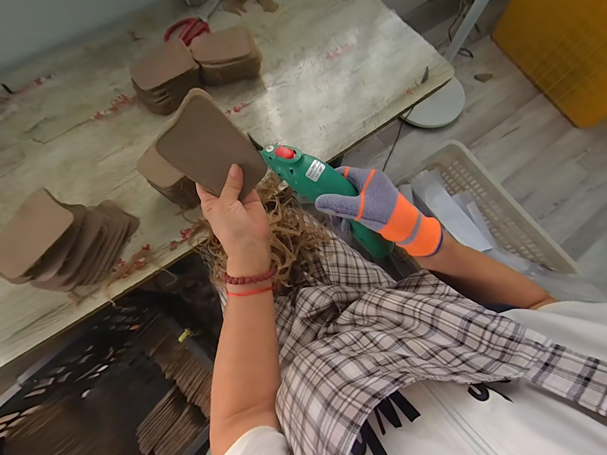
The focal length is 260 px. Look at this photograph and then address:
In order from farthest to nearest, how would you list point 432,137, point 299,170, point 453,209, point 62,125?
point 432,137 > point 453,209 > point 62,125 > point 299,170

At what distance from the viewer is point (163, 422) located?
0.614m

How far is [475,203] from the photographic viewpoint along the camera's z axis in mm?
857

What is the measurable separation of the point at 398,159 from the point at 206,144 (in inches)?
40.09

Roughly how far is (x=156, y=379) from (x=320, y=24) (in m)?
1.037

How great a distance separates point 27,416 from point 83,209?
525mm

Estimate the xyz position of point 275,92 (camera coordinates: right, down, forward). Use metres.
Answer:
(-0.062, -0.301, 0.581)

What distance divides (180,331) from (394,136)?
110.1 centimetres

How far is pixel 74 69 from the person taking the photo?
607 millimetres

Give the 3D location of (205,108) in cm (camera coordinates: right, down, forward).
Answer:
(-11.0, -13.4, 29.3)

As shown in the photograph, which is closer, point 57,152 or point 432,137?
point 57,152

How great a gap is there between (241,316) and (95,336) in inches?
19.19

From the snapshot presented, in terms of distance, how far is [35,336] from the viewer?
0.425 metres

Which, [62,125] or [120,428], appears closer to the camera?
[62,125]

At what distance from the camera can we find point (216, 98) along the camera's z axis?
578mm

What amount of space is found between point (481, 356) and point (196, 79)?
645 mm

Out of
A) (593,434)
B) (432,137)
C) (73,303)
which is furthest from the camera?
(432,137)

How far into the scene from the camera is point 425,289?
1.032ft

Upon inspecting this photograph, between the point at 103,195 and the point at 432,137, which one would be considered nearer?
the point at 103,195

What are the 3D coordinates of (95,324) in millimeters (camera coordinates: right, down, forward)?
(-419, 196, 525)

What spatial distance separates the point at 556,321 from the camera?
215mm

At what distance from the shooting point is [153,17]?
25.65 inches

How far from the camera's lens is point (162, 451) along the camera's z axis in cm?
60.4
